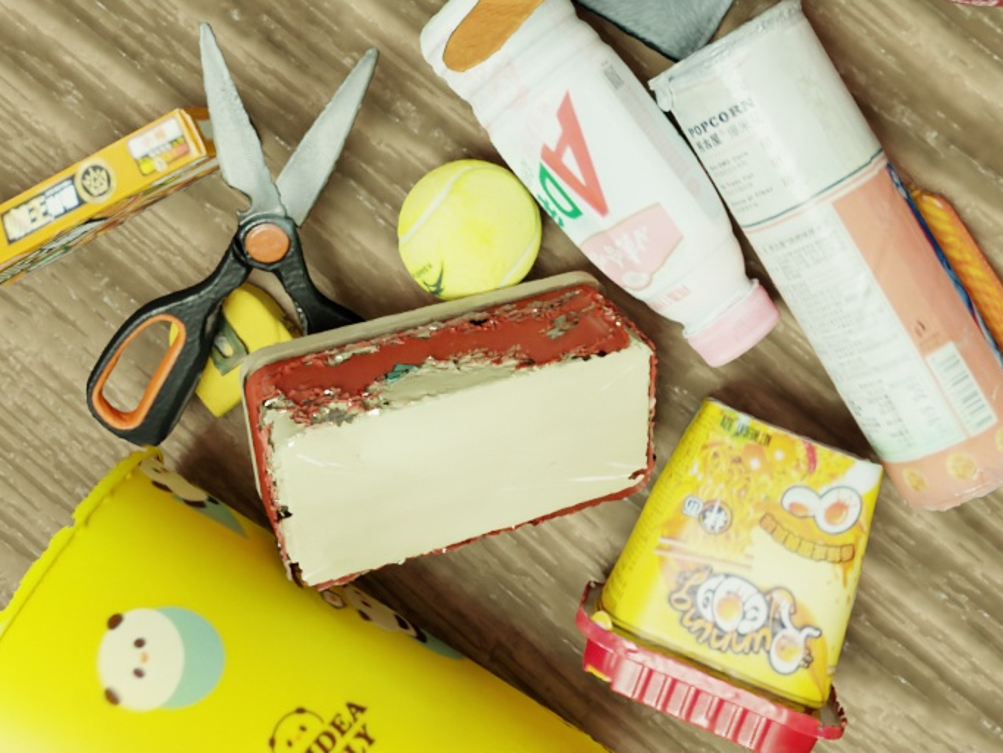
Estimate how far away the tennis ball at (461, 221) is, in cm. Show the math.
Endpoints: (396, 229), (542, 229)
Physical span ~ 6.6 cm
Apparent span = 542 - 396 = 146 px
Focal length ~ 1350 px
Distance from the camera = focal length * physical span / apparent span = 1350 * 6.6 / 146 = 61.0 cm
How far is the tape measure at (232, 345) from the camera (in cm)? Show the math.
Endpoints: (275, 300), (195, 394)
Physical span ~ 6.1 cm
Apparent span = sqrt((275 - 195)**2 + (394 - 300)**2) = 123 px
Distance from the camera = focal length * physical span / apparent span = 1350 * 6.1 / 123 = 67.0 cm
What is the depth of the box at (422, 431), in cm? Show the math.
Endpoints: (256, 481), (656, 360)
Physical span ~ 17.6 cm
Apparent span = sqrt((656 - 256)**2 + (481 - 360)**2) = 418 px
Distance from the camera = focal length * physical span / apparent span = 1350 * 17.6 / 418 = 56.8 cm
